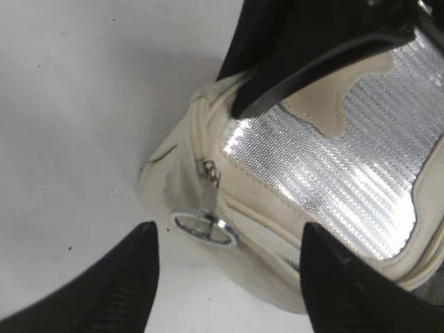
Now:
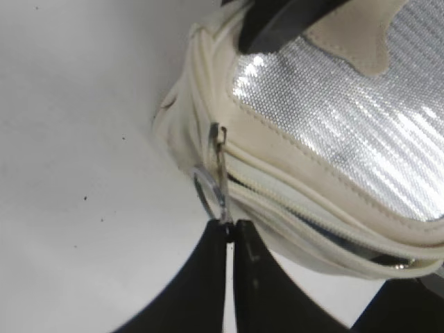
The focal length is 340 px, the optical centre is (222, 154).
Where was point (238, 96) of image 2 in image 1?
[227, 152]
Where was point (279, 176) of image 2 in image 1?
[262, 221]
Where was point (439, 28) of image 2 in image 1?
[382, 101]
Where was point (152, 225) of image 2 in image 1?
hidden
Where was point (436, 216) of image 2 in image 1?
[390, 256]
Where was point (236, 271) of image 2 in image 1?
on the gripper
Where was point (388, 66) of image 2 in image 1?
[344, 130]
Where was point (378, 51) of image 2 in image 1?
[336, 118]
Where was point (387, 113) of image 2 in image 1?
[345, 168]
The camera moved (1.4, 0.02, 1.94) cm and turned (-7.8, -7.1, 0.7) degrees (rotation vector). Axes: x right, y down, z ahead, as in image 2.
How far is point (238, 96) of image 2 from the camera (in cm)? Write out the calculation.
Match in image 1: (227, 152)
Lens distortion: small
Without the rotation = (227, 152) rotated by (7.8, 7.1, -0.7) degrees = (269, 105)
Shift in x = 269 − 238 = 31 px
Pixels from centre = 269 − 222 = 47 px
Depth = (focal length × move right − pixels from centre × move ahead) ÷ shift = (340 × 1.4 − 47 × 1.94) ÷ 31 = (476 − 91.18) ÷ 31 = 384.82 ÷ 31 = 12.4 cm
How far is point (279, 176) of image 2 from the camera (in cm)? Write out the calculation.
Match in image 1: (262, 221)
Lens distortion: small
Without the rotation = (262, 221) rotated by (7.8, 7.1, -0.7) degrees = (305, 174)
Shift in x = 305 − 279 = 26 px
Pixels from centre = 305 − 222 = 83 px
Depth = (focal length × move right − pixels from centre × move ahead) ÷ shift = (340 × 1.4 − 83 × 1.94) ÷ 26 = (476 − 161.02) ÷ 26 = 314.98 ÷ 26 = 12.1 cm
